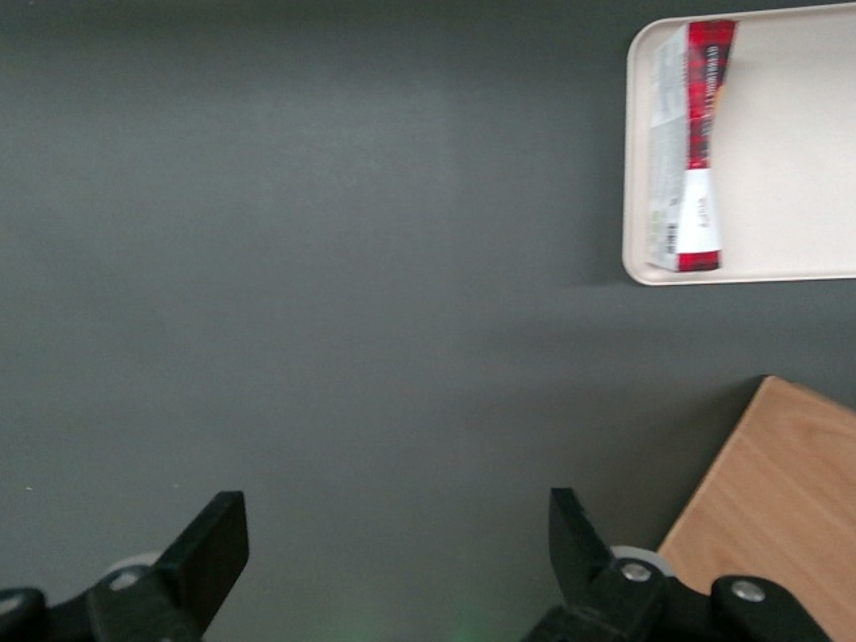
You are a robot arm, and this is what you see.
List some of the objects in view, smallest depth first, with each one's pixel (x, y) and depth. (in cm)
red and white box: [688, 79], 43.5 cm
brown wooden board: [777, 503], 50.0 cm
white plastic tray: [784, 138], 52.9 cm

